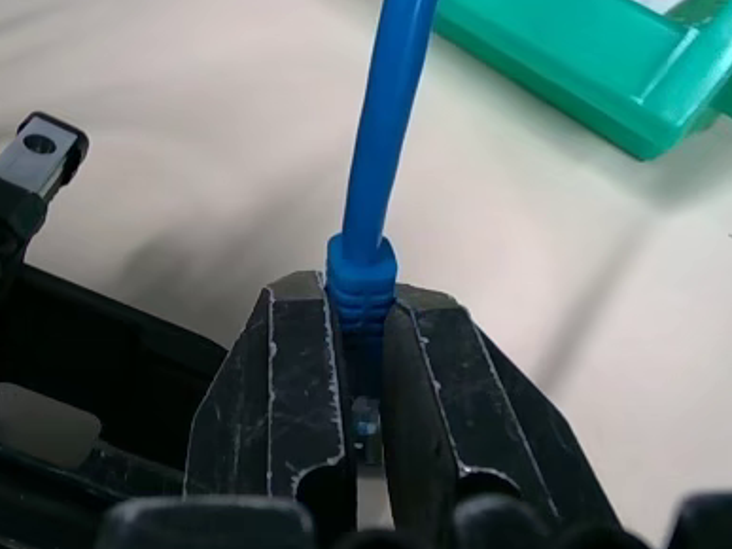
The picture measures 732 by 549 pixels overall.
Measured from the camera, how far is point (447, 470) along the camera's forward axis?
7.0cm

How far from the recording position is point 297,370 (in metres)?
0.082

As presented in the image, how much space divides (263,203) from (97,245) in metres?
0.043

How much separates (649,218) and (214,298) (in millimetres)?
120

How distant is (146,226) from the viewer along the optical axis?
0.177 meters

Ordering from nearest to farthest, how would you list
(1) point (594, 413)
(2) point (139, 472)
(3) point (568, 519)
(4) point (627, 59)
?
1. (3) point (568, 519)
2. (2) point (139, 472)
3. (1) point (594, 413)
4. (4) point (627, 59)

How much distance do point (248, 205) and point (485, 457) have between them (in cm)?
12.9

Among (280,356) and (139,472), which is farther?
(139,472)

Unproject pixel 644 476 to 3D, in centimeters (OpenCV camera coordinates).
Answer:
(5.4, 3.9, 15.1)

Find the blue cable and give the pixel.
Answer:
(400, 46)

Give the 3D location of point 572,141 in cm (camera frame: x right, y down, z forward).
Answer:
(6.1, -4.0, 23.1)

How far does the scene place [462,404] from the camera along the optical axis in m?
0.077

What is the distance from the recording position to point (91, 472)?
0.354ft

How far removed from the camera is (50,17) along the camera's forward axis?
0.230m

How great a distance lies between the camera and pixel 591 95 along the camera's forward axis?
213 millimetres

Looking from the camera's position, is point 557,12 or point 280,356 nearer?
point 280,356

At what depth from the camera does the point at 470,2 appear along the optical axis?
0.758 ft

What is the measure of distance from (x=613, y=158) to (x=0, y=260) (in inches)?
7.04
